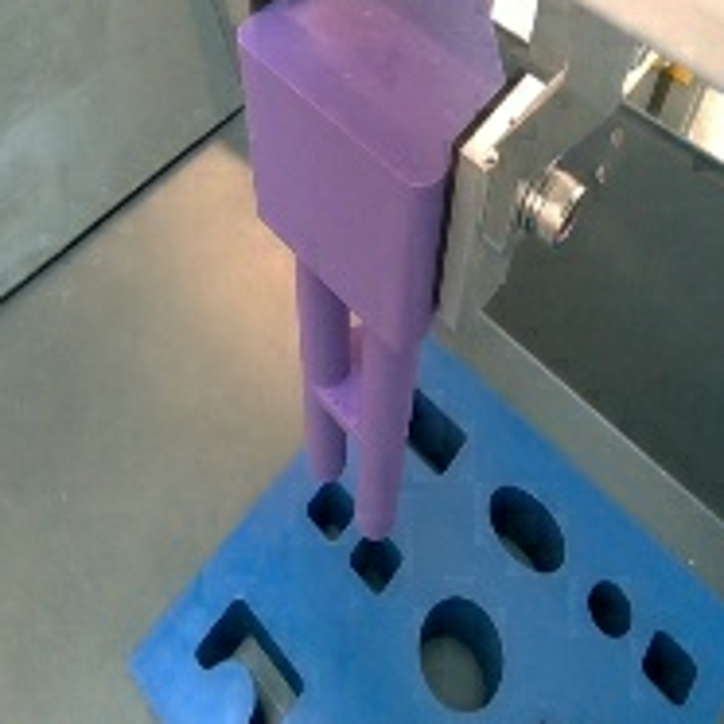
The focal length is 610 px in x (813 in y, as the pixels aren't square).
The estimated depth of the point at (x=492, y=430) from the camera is 372 millimeters.
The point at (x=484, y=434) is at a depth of 370 millimeters.
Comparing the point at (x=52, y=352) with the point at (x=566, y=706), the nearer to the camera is the point at (x=566, y=706).
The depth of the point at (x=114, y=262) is 483 millimeters.
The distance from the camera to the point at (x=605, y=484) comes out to 412 millimeters.
